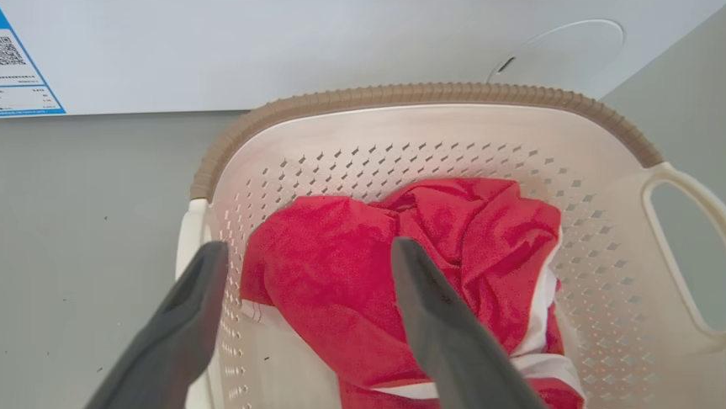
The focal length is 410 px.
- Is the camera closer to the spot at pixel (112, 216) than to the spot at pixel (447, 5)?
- nope
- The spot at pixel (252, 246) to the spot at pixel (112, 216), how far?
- 12.1 centimeters
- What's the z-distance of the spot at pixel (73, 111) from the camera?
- 32.1 centimeters
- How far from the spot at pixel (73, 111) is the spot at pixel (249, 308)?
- 22.7 centimeters
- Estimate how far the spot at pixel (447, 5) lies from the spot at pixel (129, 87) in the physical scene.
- 24.4 centimeters
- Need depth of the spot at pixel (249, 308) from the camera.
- 31.2 centimeters
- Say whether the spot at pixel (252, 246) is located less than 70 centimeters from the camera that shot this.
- yep
